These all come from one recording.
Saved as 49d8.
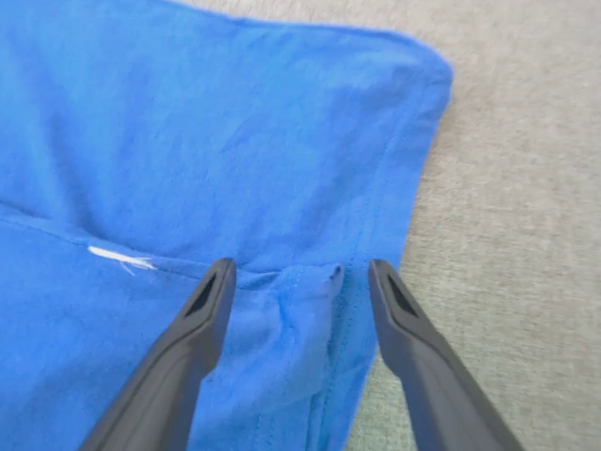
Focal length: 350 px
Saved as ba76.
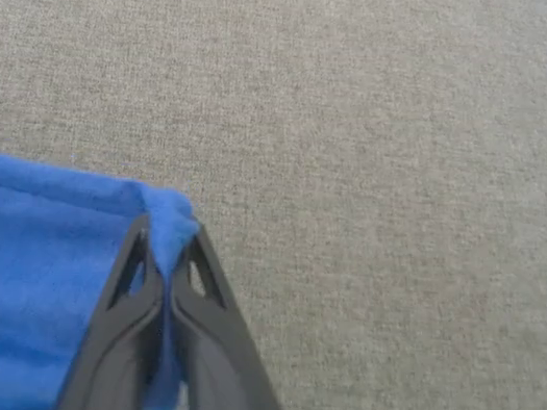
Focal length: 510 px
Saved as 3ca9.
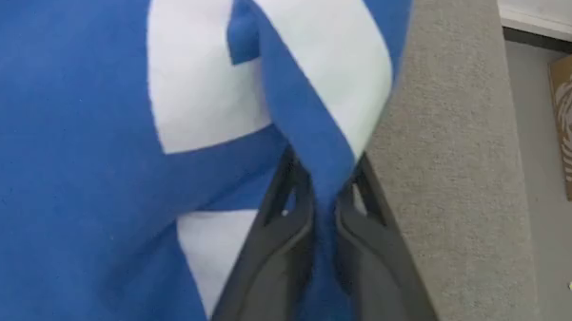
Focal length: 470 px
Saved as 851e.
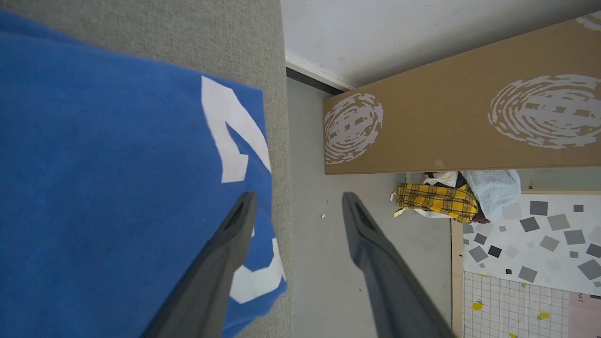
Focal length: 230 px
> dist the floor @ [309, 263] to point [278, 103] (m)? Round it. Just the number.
0.59
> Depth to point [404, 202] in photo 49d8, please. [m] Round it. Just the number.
0.15
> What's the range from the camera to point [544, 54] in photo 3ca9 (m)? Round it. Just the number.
0.78
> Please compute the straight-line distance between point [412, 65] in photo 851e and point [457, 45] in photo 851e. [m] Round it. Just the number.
0.11
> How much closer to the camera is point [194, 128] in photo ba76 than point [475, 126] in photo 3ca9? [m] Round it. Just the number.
0.07
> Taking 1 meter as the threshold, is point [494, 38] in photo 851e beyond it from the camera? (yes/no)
No
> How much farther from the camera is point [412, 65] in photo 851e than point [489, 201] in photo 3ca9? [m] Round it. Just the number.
0.35
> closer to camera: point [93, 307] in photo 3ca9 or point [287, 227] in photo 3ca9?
point [287, 227] in photo 3ca9
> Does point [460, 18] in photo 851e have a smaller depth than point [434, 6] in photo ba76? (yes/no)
No
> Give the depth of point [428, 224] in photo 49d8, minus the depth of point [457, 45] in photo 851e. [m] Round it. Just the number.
-0.38
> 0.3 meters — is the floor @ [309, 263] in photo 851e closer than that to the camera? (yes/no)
No
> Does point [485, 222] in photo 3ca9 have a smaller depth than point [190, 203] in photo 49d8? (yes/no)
No
